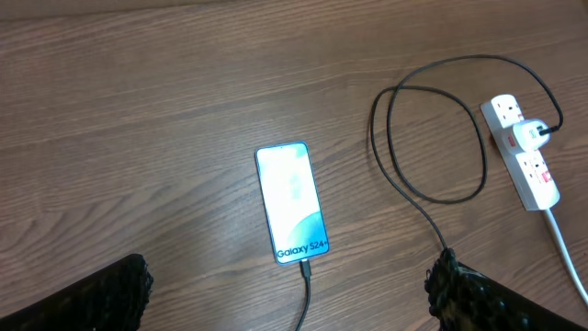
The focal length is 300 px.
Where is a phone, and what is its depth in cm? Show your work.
Pixel: (285, 166)
Edge pixels: (279, 145), (303, 259)
Size in pixels = sqrt((303 - 279)^2 + (259 - 145)^2) = 116 px
Physical size: about 15.8 cm
Depth = focal length * physical size / size in pixels = 300 * 15.8 / 116 = 40.9 cm
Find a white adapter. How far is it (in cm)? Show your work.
Pixel: (519, 139)
Edge pixels: (504, 95), (552, 205)
Size in pixels = sqrt((552 - 504)^2 + (205 - 95)^2) = 120 px
Physical size: about 20.4 cm
Depth = focal length * physical size / size in pixels = 300 * 20.4 / 120 = 51.0 cm
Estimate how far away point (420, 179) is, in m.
0.47
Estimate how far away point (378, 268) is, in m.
0.43
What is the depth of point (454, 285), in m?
0.09
